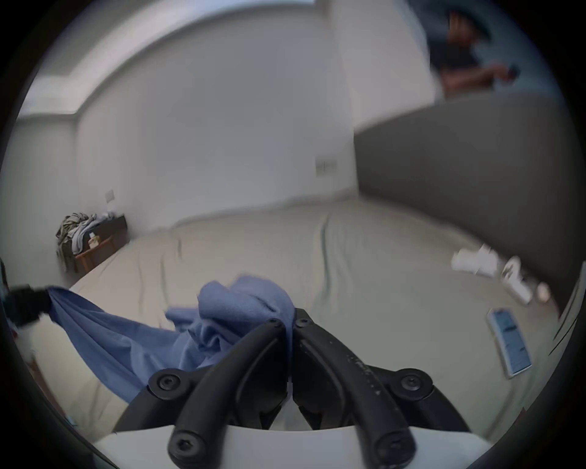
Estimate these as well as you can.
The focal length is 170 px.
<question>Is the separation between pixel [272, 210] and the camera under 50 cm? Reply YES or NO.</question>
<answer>NO</answer>
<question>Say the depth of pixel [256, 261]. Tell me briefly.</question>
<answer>53.5 cm.</answer>
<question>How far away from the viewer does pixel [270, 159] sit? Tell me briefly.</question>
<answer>Somewhere near 123.6 cm.</answer>
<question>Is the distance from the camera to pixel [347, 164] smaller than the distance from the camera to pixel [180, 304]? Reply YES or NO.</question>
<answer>NO</answer>
